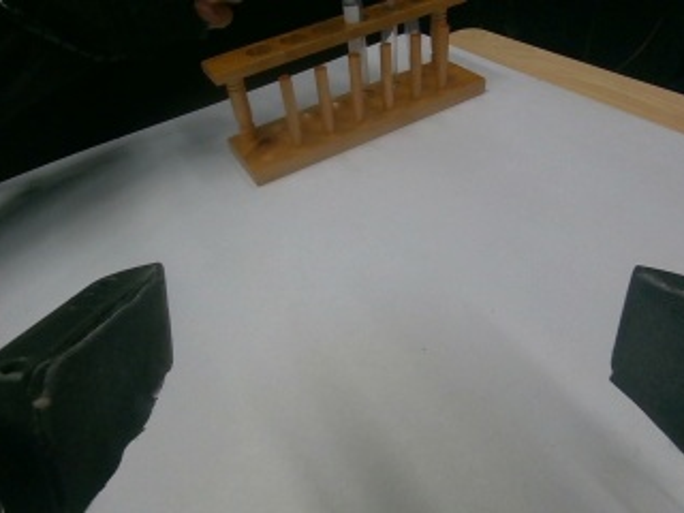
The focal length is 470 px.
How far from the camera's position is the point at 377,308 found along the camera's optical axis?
0.276 metres

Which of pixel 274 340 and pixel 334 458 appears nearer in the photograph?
pixel 334 458

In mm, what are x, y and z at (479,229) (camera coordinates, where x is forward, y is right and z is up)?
(314, 93, 18)

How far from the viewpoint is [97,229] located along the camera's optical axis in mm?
367

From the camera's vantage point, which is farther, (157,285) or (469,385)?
(469,385)

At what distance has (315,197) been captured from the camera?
361 millimetres

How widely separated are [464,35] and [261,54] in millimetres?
352

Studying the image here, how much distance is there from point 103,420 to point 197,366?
202 millimetres

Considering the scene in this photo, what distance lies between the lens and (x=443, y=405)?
8.99 inches

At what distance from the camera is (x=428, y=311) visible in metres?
0.270

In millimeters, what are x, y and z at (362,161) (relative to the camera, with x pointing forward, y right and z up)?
(390, 17, 80)

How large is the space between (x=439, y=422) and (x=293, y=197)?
20.7cm

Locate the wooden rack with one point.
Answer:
(351, 101)

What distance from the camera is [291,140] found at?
1.287 ft

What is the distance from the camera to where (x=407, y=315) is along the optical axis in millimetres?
270

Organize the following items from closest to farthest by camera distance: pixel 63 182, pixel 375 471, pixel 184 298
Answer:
pixel 375 471
pixel 184 298
pixel 63 182

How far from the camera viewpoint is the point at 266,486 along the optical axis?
0.211 m

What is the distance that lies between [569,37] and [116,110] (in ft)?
4.542
